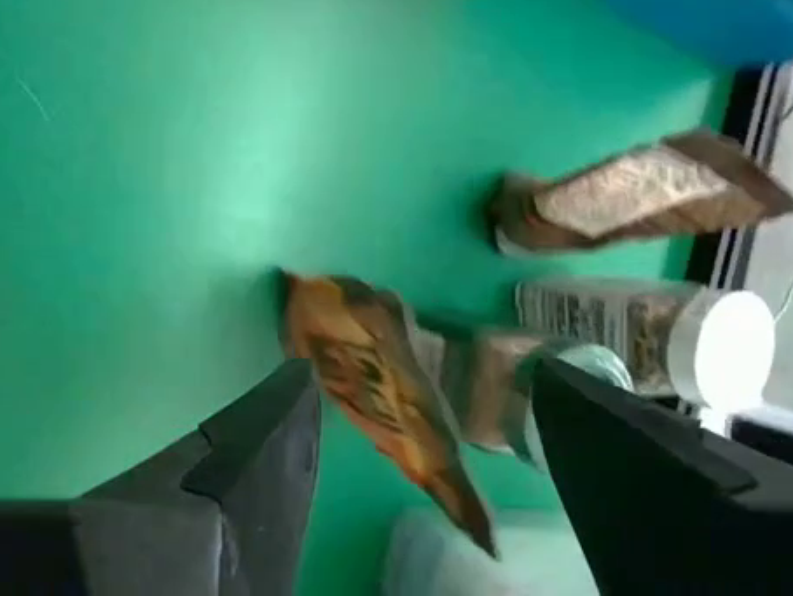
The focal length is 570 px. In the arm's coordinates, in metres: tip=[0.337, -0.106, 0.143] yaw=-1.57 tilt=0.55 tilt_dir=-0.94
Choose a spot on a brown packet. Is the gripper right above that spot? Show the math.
Brown packet: pixel (381, 387)
Where the gripper would land: (258, 314)
Gap right in the picture ≈ 0.015 m
Gap up in the picture ≈ -0.015 m
Picture right, in the arm's axes = (cos(yaw), sin(yaw)) = (cos(-1.57), sin(-1.57)) = (0.001, -1.000)
Picture up, in the arm's axes = (-sin(yaw), cos(yaw)) = (1.000, 0.001)
Move = gap right × picture right + gap up × picture up = 0.015 × (0.001, -1.000) + (-0.015) × (1.000, 0.001) = (-0.015, -0.015) m
Goal = tip + move = (0.337, -0.106) + (-0.015, -0.015) = (0.322, -0.121) m
Length of the move = √((-0.015)² + (-0.015)²) = 0.021 m
Lined up (within 0.02 m)? 0.021 ≥ 0.02, so no
